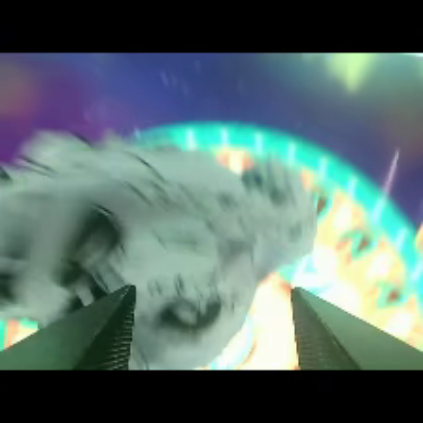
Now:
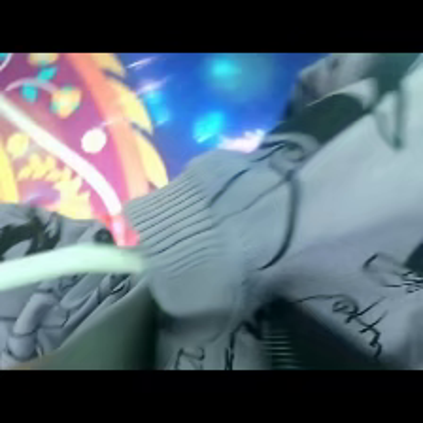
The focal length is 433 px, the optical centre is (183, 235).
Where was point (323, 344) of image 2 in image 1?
on the gripper
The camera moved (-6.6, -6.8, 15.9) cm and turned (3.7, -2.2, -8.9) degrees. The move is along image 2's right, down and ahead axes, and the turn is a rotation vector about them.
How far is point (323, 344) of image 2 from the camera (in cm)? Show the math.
In image 1: it moves with the camera, so can't triangulate
Estimated depth ≈ 11.8 cm
